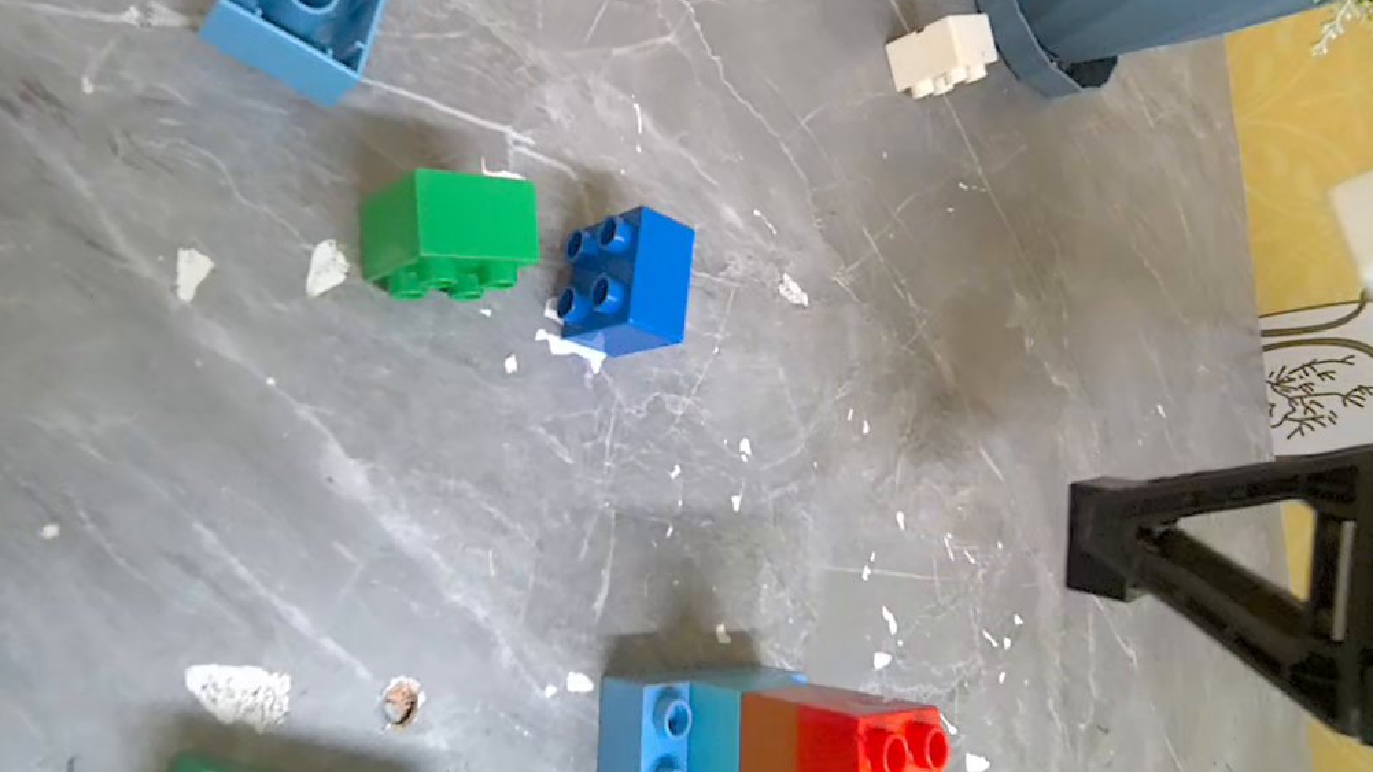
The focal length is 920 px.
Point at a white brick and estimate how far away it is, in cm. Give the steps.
Pixel: (940, 58)
Opposite edges: (892, 74), (994, 37)
Apparent size = √((994 - 892)² + (74 - 37)²) = 109 px
Real size ≈ 4.3 cm
Depth = focal length × real size / apparent size = 920 × 4.3 / 109 = 36.3 cm
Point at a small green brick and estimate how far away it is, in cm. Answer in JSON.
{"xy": [450, 229], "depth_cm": 20.8}
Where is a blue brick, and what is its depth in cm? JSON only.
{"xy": [624, 281], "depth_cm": 24.3}
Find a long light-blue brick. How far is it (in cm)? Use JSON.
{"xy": [670, 750], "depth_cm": 24.1}
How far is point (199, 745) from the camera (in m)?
0.188
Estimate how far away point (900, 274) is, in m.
0.374
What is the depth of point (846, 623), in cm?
32.2
